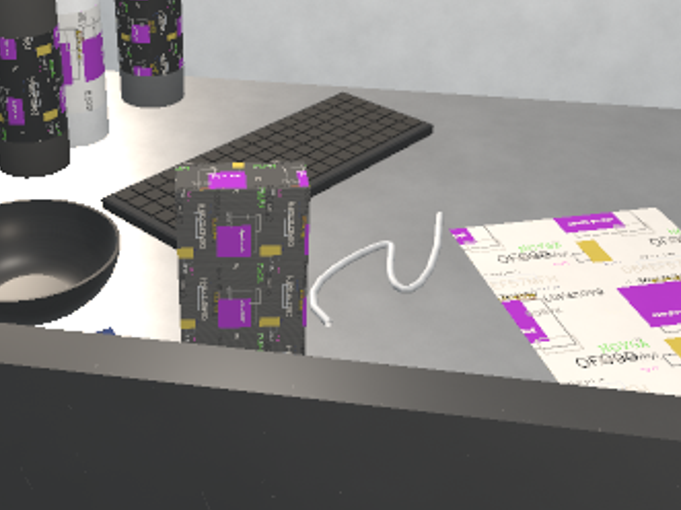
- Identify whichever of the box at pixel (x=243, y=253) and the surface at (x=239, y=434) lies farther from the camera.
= box at pixel (x=243, y=253)
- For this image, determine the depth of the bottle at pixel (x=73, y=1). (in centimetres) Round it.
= 98
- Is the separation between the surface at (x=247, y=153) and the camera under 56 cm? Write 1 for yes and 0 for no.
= 0
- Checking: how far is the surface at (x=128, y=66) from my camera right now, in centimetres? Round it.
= 113
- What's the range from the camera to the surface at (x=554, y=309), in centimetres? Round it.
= 85
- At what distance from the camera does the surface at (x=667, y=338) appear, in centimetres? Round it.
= 83
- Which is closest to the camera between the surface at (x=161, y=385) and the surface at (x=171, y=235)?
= surface at (x=161, y=385)
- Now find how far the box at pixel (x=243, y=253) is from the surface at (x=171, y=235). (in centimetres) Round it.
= 23
